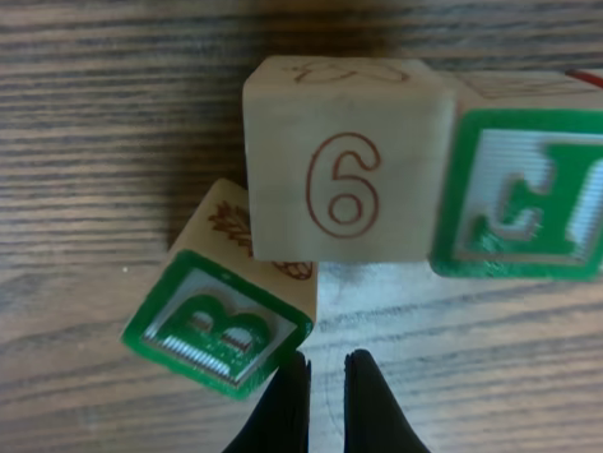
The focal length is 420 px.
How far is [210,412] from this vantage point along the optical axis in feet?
0.46

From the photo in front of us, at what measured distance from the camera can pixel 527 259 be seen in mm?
68

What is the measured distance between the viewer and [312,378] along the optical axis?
130mm

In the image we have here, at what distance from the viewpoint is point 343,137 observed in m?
0.06

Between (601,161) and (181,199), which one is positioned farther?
(181,199)

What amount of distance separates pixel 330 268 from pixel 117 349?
72 millimetres

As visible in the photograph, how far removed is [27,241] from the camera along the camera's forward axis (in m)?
0.11

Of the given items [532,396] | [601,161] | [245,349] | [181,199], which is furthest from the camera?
[532,396]

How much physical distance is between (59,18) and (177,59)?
2.4 cm

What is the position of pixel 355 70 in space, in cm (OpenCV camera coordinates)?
(0.9, -2.6, 6.8)

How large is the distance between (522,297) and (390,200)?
69mm

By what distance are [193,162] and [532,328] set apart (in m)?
0.10

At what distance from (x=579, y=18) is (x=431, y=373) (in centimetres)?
9.9

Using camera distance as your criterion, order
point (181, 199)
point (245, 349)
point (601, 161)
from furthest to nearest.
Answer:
point (181, 199) > point (245, 349) > point (601, 161)

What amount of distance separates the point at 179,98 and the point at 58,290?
0.223ft

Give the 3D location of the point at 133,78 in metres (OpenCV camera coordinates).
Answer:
(-0.035, -0.031, 0.088)

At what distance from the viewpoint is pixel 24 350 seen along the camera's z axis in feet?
0.43

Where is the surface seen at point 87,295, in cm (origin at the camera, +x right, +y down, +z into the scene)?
(-6.0, 1.9, 11.8)

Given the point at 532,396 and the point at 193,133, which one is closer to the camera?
the point at 193,133

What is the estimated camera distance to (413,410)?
5.30 inches

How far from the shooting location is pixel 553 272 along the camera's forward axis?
2.70 inches

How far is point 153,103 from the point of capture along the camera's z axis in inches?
3.55

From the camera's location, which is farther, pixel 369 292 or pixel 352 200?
pixel 369 292
